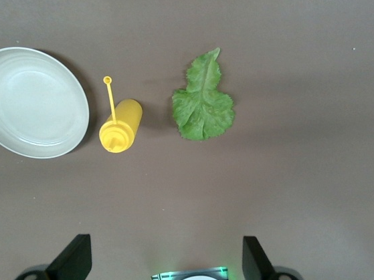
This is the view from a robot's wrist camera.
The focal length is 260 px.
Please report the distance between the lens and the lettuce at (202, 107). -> about 0.473m
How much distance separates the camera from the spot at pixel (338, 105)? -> about 0.501m
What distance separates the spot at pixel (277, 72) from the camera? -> about 0.474m
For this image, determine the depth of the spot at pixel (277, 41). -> about 0.454m
